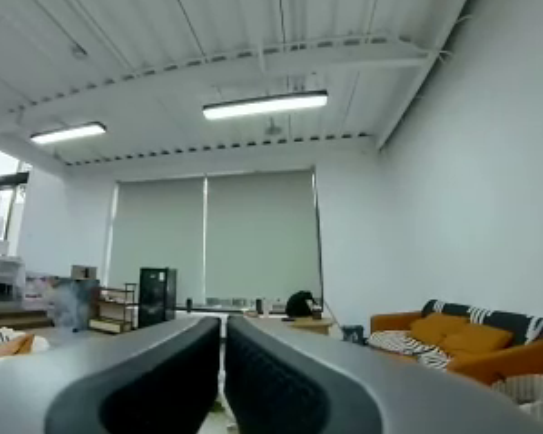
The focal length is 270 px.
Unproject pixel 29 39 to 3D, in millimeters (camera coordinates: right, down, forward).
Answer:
(-1982, -1459, 1462)

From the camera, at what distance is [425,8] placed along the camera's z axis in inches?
65.32

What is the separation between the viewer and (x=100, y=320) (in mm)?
3513

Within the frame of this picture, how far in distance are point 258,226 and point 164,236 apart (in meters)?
1.488

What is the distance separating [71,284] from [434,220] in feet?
15.154

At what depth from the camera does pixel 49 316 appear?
3339 millimetres

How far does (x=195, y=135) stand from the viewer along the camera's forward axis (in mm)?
3509

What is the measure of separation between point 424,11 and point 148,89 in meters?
2.453

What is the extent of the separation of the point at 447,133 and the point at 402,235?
60.55 inches

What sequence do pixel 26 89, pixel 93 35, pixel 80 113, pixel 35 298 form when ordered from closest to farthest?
1. pixel 93 35
2. pixel 26 89
3. pixel 80 113
4. pixel 35 298

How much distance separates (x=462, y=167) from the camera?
80.10 inches

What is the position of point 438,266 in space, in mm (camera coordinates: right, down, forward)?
(1617, 493, 2520)

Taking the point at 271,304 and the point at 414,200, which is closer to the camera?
the point at 414,200

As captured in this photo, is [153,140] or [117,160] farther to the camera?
[117,160]

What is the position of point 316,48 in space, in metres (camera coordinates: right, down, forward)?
(0.420, -1.411, 2.074)

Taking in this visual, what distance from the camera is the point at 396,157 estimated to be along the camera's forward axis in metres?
3.360

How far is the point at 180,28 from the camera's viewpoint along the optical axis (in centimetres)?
173.0

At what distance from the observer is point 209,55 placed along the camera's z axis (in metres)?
2.075

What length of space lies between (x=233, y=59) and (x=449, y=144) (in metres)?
2.027

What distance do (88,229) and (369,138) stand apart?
4766mm

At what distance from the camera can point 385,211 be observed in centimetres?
365.7

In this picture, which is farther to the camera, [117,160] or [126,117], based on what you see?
[117,160]

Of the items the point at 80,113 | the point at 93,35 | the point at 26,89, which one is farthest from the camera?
the point at 80,113
